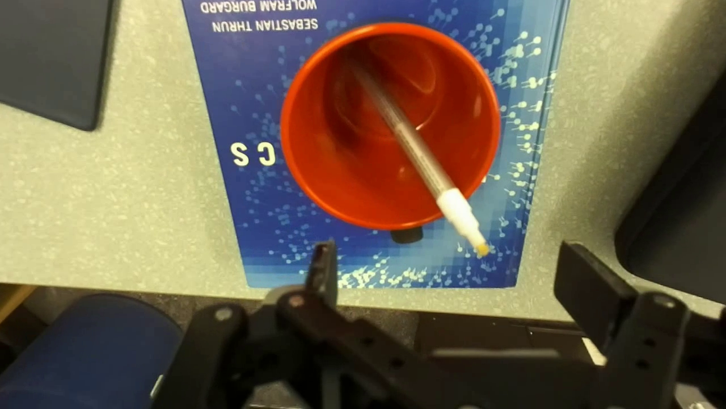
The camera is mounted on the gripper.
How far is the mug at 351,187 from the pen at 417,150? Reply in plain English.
Around 0.040 m, point to point.
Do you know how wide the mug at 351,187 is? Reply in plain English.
I'd estimate 0.087 m.
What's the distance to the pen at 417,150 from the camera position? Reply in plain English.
It's about 0.187 m away.
